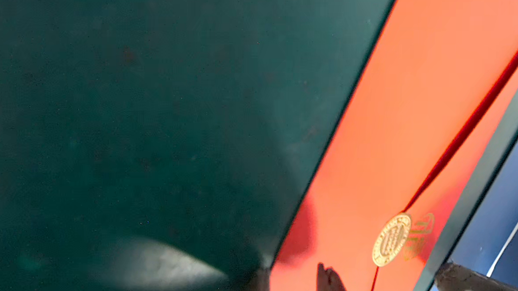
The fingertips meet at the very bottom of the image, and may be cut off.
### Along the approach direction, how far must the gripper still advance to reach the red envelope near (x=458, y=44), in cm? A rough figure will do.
~5 centimetres.

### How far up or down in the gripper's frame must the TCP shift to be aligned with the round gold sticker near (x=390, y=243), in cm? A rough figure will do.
Down: 2 centimetres.

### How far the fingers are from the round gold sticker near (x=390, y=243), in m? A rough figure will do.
~0.06 metres.

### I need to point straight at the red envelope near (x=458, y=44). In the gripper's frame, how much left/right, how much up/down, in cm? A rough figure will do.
Right: 6 centimetres / up: 6 centimetres.

